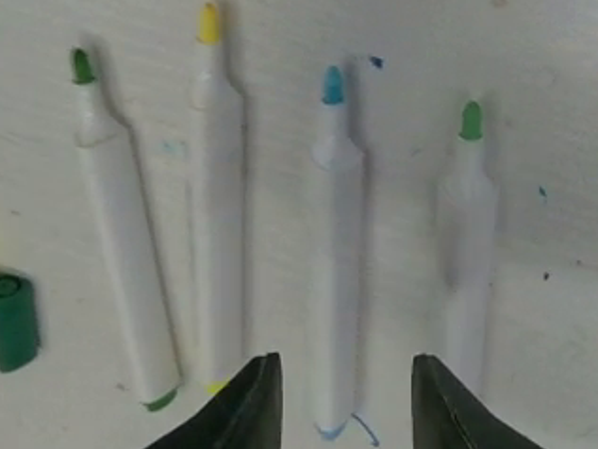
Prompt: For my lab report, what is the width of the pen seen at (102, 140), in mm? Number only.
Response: 12

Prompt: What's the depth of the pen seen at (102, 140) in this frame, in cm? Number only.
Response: 16.8

